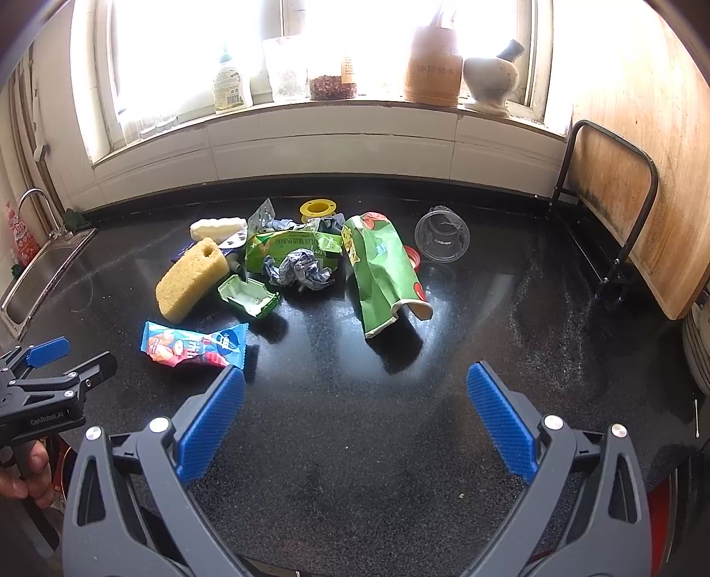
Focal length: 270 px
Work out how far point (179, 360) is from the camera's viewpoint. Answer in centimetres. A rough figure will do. ~22 cm
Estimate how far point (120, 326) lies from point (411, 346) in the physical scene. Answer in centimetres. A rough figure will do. ~38 cm
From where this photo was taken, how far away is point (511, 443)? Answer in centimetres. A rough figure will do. ~7 cm
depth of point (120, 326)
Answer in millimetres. ~272 mm
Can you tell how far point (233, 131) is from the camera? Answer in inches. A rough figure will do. ~16 in
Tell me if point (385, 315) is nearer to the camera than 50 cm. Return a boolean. True
